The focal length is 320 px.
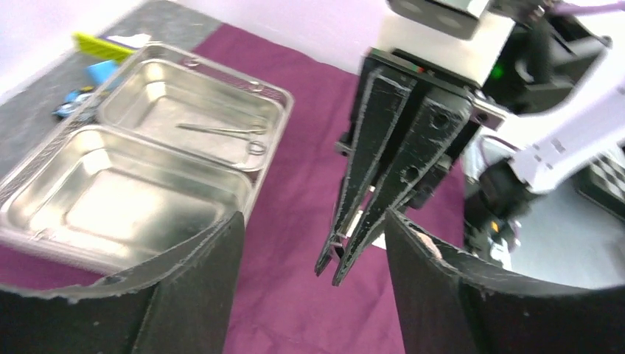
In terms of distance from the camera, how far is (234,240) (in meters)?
0.130

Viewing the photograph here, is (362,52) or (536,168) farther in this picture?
(362,52)

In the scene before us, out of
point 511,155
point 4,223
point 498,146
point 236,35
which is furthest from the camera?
point 498,146

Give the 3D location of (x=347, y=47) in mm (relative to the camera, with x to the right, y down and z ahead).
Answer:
(68, -298, 727)

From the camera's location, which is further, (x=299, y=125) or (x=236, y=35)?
(x=236, y=35)

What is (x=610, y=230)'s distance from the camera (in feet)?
2.334

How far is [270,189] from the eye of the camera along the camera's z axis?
1.641ft

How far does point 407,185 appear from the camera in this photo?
17.6cm

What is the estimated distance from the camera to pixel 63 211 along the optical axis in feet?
1.263

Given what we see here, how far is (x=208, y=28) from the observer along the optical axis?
0.678 meters

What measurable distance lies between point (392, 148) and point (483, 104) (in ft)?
0.166

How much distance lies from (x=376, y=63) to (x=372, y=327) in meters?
0.373

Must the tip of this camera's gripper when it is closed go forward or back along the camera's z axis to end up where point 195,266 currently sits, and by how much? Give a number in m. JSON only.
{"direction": "back", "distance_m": 0.061}

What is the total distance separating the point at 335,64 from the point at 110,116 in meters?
0.498

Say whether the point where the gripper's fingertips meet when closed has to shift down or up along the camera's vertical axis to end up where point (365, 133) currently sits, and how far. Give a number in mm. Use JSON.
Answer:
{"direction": "up", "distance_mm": 43}

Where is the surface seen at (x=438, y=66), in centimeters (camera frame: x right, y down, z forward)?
(6.3, -5.8, 16.5)

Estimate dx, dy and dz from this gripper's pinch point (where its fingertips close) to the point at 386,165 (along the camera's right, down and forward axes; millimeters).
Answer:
(41, -26, 32)

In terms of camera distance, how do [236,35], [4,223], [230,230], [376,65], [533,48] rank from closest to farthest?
[230,230]
[376,65]
[533,48]
[4,223]
[236,35]

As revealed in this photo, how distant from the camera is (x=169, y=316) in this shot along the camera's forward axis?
0.074 metres

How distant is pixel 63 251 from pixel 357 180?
306mm

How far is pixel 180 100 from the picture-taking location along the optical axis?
0.536m

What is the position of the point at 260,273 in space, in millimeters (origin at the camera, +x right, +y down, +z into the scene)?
(-76, 126, 422)

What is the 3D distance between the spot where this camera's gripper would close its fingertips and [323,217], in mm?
353

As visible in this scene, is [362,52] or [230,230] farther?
[362,52]

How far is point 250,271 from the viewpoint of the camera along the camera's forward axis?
419mm

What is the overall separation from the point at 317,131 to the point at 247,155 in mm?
150

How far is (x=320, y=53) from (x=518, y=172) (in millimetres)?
493
